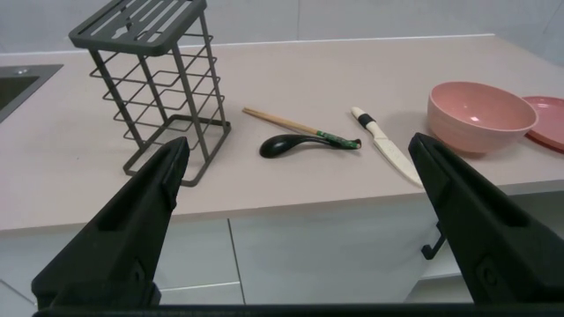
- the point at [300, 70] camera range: 69.1 centimetres.
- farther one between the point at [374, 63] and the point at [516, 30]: The point at [516, 30].
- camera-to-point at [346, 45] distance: 81.6 centimetres.
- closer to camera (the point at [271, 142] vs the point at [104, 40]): The point at [104, 40].
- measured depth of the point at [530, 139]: 48.6 centimetres.
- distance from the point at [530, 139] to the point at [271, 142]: 44.1 centimetres.
